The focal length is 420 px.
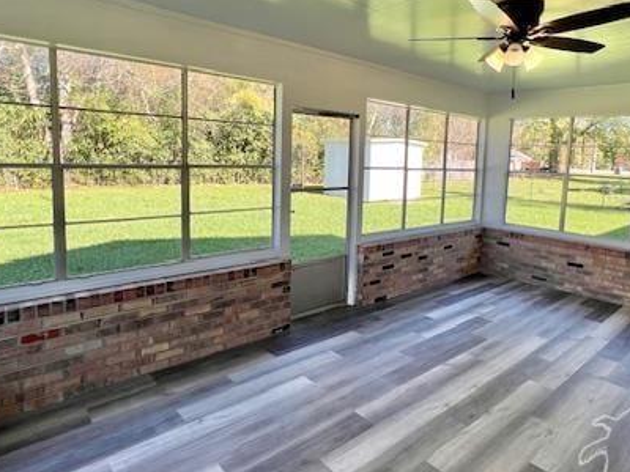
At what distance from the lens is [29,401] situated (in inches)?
118

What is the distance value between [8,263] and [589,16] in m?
4.37

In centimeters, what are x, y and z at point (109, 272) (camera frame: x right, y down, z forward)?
(-147, 25, 328)

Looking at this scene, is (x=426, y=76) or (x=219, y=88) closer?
(x=219, y=88)

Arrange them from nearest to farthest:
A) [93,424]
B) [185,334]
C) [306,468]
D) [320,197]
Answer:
1. [306,468]
2. [93,424]
3. [185,334]
4. [320,197]

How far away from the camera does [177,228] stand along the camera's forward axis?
3.57 m

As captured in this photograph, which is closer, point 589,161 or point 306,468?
point 306,468

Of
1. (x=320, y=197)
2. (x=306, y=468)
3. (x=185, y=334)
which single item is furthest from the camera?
(x=320, y=197)

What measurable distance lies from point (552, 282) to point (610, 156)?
1.83 m

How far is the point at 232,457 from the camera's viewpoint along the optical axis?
2530mm

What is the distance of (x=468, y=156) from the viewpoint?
19.6 ft

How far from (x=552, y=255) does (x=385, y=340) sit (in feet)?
10.0

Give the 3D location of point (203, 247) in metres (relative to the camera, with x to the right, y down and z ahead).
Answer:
(-0.93, 0.08, 3.76)

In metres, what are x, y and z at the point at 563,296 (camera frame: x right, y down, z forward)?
(3.22, 0.76, 5.14)

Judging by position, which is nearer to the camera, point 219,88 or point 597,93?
point 219,88

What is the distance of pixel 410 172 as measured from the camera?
523 cm

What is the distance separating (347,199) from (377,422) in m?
2.46

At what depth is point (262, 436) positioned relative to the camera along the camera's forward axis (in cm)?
269

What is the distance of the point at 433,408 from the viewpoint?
9.53 ft

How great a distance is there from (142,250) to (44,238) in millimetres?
895

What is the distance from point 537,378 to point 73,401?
3370 mm

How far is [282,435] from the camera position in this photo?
106 inches

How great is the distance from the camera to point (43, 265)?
10.3ft
